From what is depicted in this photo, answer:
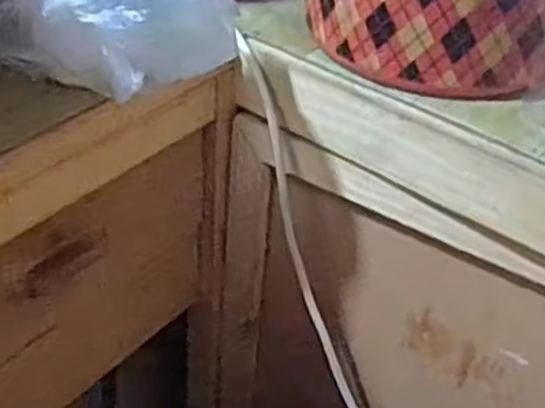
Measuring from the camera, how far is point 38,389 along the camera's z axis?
35.75 inches

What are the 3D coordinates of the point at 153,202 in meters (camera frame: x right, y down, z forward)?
(-0.130, -0.002, 0.902)

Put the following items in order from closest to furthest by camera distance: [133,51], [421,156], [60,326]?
[133,51] < [421,156] < [60,326]

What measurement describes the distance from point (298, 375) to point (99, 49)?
549 mm

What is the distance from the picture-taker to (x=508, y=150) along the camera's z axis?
0.699m

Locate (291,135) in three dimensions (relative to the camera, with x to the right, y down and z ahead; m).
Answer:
(0.020, -0.071, 0.842)

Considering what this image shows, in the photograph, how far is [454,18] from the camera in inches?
27.63

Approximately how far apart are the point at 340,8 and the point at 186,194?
295mm

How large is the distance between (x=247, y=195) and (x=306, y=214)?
0.251ft

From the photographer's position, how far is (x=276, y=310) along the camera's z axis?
3.318 ft

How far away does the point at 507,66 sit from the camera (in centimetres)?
74.0

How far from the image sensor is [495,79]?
0.748 metres

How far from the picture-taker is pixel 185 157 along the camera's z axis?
2.928ft

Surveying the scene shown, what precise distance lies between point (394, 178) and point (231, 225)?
0.251m

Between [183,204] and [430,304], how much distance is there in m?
0.301

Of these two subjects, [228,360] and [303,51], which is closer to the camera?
[303,51]

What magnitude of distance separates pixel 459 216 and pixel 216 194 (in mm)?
304

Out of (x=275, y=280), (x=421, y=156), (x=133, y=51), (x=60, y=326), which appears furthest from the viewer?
(x=275, y=280)

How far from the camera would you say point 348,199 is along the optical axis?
33.63 inches

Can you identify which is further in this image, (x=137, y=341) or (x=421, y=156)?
(x=137, y=341)

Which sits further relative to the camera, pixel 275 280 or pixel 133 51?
pixel 275 280

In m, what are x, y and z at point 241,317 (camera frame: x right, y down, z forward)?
(-0.039, 0.143, 1.036)

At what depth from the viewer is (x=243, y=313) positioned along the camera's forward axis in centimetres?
103.3
